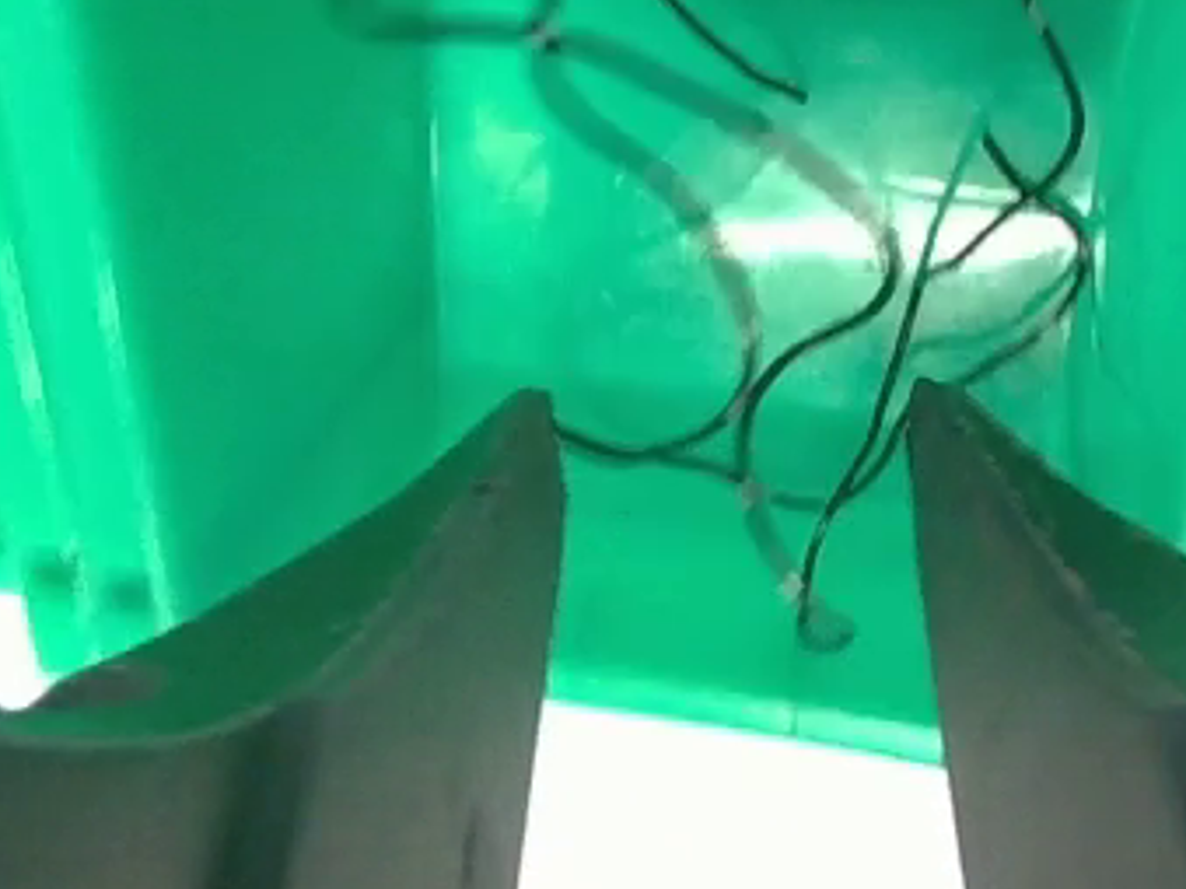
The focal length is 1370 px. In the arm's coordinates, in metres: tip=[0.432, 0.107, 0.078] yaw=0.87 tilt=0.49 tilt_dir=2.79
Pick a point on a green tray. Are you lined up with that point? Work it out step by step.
Green tray: pixel (61, 274)
Where the gripper would land: (808, 218)
Error right in the image ≈ -0.062 m
Error up in the image ≈ 0.021 m (measured in the arm's xy plane; from this camera angle, the point appears below the landing spot)
Image right, in the arm's axes = (cos(yaw), sin(yaw)) = (cos(0.87), sin(0.87)) = (0.645, 0.764)
Image up, in the arm's axes = (-sin(yaw), cos(yaw)) = (-0.764, 0.645)
Move = error right · image right + error up · image up = -0.062 · (0.645, 0.764) + 0.021 · (-0.764, 0.645) = (-0.056, -0.034) m
New position = tip + move = (0.432, 0.107) + (-0.056, -0.034) = (0.376, 0.073) m
Distance to move = √((-0.056)² + (-0.034)²) = 0.066 m
Lined up (within 0.02 m)? 0.066 ≥ 0.02, so no
